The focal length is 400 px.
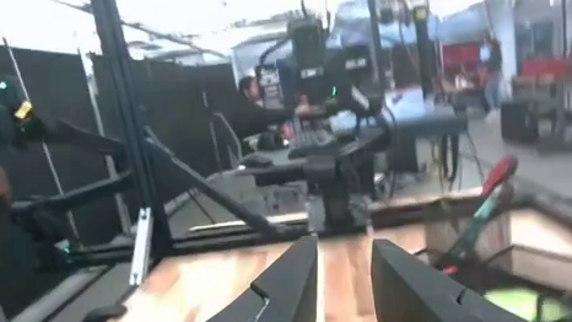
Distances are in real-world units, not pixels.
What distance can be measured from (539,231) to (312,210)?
1.369 feet

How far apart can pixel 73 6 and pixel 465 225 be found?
4170 mm

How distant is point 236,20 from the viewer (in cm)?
405.8

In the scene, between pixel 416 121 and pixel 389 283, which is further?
pixel 416 121

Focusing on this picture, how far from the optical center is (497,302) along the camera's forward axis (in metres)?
0.433

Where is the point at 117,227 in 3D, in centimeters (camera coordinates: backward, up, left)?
(-359.1, -60.0, 149.8)

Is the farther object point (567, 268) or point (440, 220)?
point (440, 220)

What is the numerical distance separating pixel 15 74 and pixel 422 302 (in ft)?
11.271

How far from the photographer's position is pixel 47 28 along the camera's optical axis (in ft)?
11.043

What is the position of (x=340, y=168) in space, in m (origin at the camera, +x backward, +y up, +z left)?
(-0.740, -0.016, -0.102)

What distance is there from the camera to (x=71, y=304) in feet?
8.829

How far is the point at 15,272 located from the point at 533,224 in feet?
9.661

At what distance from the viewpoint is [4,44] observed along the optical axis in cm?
284.2

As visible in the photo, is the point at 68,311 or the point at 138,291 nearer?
the point at 138,291

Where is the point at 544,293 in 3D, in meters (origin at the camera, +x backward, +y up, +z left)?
(-0.443, -0.155, -0.305)

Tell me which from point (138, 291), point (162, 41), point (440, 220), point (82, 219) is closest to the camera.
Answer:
point (440, 220)

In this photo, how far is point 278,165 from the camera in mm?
1230

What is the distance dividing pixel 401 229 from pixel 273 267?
69.7 cm

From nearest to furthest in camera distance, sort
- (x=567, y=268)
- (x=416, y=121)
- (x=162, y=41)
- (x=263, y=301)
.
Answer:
(x=263, y=301) → (x=567, y=268) → (x=416, y=121) → (x=162, y=41)

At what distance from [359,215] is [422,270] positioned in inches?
27.77

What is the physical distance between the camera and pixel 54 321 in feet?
8.120

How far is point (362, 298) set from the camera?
20.66 inches

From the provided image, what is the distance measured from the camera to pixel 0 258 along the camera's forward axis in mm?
2510
